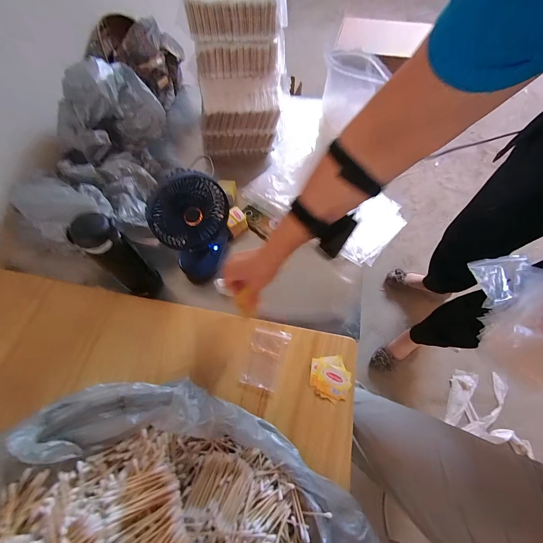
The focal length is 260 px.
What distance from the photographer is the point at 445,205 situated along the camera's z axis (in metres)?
1.176

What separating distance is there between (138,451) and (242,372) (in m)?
0.174

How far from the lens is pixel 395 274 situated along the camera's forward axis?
100.4 cm

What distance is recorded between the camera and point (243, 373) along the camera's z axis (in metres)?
0.445

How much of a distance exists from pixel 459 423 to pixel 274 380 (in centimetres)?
75.0

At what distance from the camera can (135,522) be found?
281mm

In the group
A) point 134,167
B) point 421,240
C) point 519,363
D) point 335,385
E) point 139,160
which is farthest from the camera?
point 421,240

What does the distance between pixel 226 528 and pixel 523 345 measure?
0.395 metres

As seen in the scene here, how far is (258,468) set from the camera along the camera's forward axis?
0.363 metres

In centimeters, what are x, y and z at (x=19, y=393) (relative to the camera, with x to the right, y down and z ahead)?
(-41.1, 19.8, 43.1)

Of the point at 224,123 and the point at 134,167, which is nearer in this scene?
the point at 134,167

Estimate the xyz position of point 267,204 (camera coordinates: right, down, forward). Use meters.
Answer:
(-0.009, -0.160, 0.634)

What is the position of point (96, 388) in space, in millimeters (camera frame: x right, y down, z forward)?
(-265, 178, 401)

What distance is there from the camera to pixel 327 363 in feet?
1.463

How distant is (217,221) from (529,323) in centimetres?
48.9

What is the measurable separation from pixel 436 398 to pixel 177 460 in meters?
0.857

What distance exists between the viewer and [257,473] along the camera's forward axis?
0.355 metres

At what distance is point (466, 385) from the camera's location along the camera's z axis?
851 millimetres

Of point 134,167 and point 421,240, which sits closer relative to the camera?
point 134,167

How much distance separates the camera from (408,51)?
98.4 centimetres

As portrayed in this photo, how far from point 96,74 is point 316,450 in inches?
31.91

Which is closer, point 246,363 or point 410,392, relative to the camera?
point 246,363

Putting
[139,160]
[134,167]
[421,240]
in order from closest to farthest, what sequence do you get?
[134,167] → [139,160] → [421,240]
